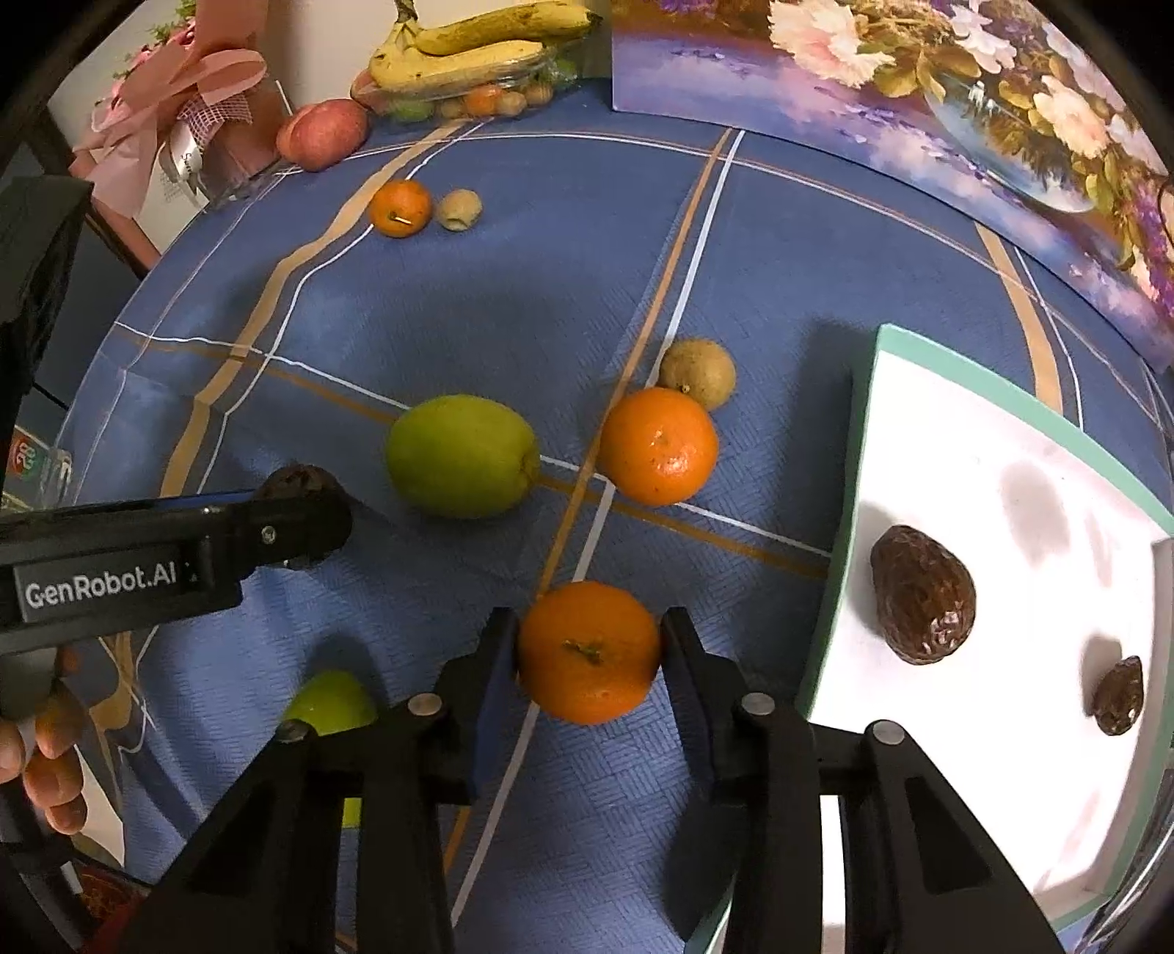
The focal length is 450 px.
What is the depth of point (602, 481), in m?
0.150
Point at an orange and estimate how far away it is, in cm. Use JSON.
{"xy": [588, 643], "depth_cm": 10.0}
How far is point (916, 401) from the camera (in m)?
0.145
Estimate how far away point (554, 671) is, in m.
0.100
